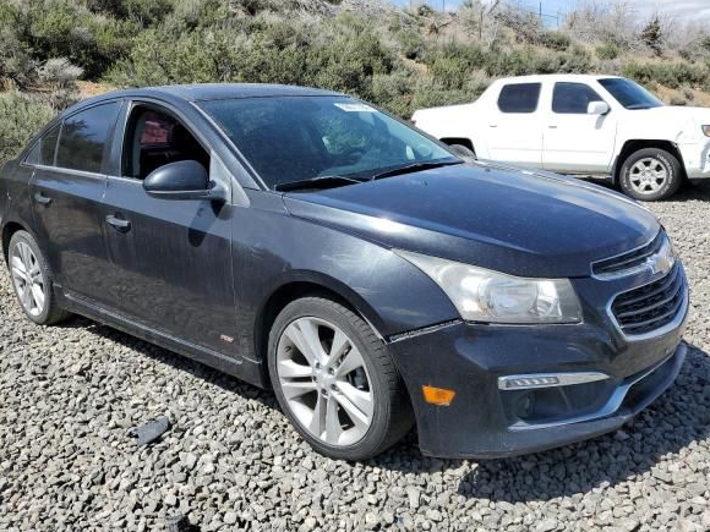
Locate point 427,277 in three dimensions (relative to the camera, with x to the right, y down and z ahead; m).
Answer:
(0.29, 0.04, 2.73)

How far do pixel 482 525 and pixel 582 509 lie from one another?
0.41 meters

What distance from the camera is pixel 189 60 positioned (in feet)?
44.4

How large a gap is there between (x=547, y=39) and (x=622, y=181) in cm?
2979

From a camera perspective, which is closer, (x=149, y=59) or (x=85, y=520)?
(x=85, y=520)

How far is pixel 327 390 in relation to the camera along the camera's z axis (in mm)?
3088

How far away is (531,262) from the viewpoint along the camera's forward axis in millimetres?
2706

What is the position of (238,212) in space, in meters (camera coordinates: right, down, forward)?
(-0.57, -0.26, 3.33)

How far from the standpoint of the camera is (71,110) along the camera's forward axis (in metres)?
4.71

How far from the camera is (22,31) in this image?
51.4 ft

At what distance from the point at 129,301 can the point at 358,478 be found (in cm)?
182

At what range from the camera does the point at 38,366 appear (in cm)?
435

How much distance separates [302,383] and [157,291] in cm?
111

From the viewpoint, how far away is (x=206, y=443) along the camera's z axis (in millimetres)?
3383

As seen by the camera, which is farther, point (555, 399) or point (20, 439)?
point (20, 439)

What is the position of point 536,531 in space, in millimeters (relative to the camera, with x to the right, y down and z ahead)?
(710, 1038, 2696)

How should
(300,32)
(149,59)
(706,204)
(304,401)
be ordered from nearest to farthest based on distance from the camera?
1. (304,401)
2. (706,204)
3. (149,59)
4. (300,32)

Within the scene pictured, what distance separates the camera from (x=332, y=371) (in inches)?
120

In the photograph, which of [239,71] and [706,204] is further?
[239,71]

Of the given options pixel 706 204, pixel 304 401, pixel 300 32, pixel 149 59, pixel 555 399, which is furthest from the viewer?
pixel 300 32

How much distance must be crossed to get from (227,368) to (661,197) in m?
7.61

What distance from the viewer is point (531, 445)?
2693 millimetres

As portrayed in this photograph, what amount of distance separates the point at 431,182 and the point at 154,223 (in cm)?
149
